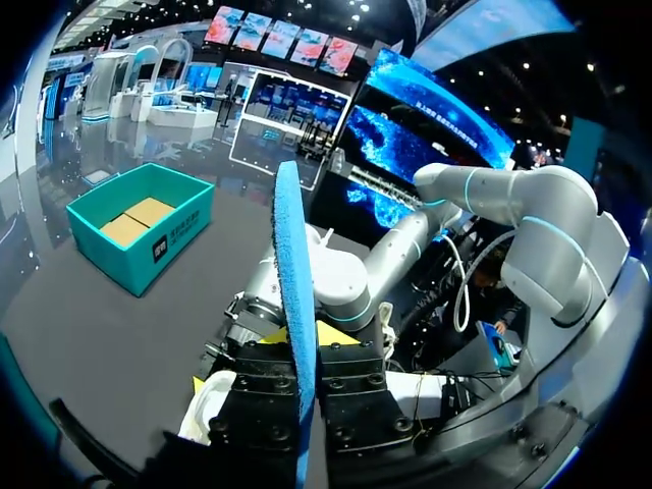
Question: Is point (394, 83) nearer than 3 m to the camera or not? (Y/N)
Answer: Y.

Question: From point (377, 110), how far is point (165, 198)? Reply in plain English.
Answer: approx 2.00 m

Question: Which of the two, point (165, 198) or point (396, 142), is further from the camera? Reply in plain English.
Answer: Point (396, 142) is further away.

